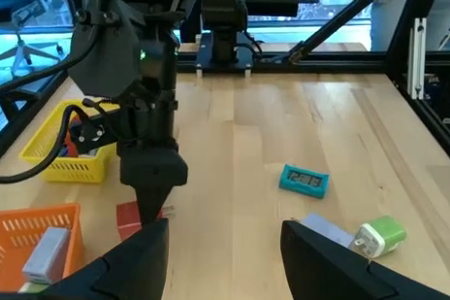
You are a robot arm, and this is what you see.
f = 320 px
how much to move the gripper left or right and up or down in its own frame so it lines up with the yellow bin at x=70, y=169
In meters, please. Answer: 0.185 m to the left; 0.083 m down
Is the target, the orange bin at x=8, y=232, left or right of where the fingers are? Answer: Left
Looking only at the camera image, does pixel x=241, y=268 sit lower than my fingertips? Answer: Yes
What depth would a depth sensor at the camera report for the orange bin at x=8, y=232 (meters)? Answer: About 0.367 m
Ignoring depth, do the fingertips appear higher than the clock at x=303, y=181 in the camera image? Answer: No
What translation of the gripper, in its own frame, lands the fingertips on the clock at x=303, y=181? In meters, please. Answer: 0.138 m to the right; 0.096 m down; 0.310 m forward
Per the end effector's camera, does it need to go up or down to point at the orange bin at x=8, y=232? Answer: Down
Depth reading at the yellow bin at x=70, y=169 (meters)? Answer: About 0.438 m
